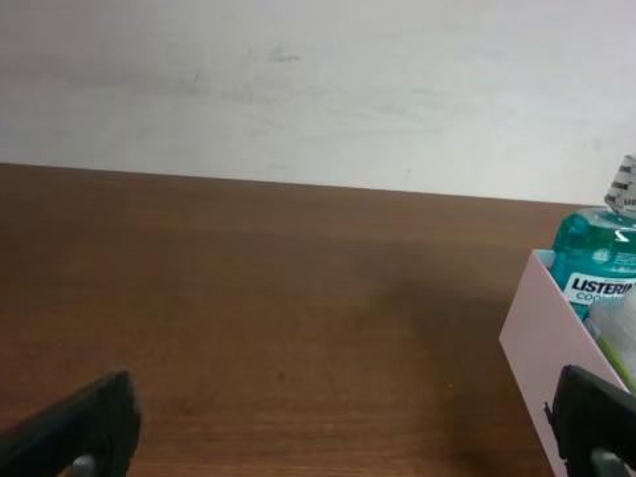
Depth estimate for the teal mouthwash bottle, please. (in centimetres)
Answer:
28.0 centimetres
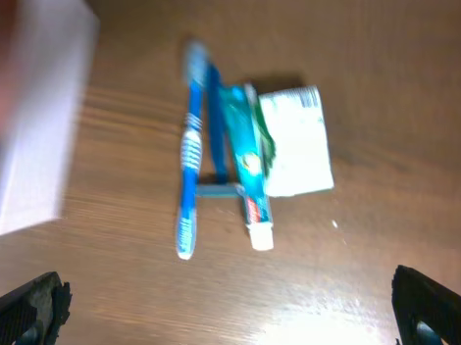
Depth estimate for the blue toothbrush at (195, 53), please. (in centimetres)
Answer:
28.9 centimetres
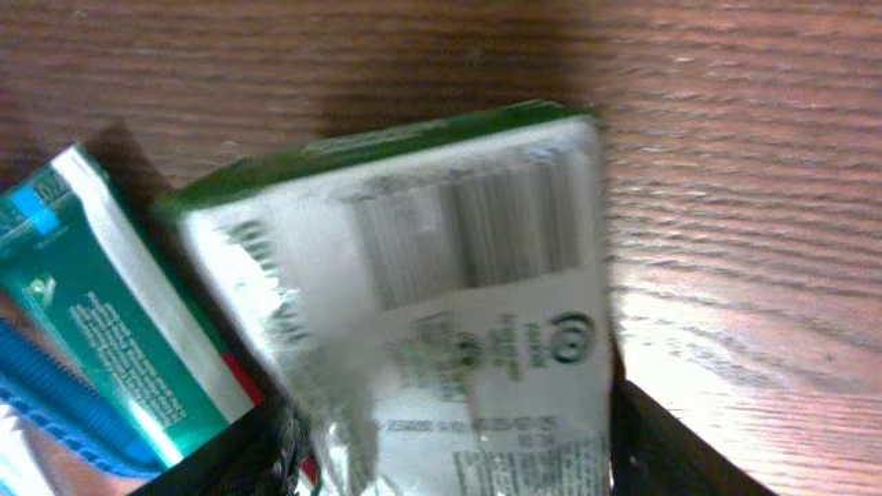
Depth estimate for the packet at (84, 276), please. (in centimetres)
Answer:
8.9 centimetres
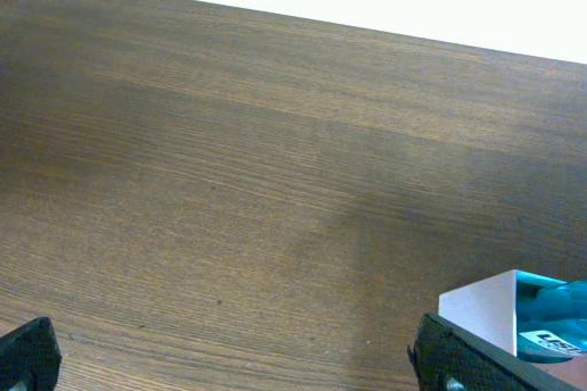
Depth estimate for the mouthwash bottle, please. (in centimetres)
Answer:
20.6 centimetres
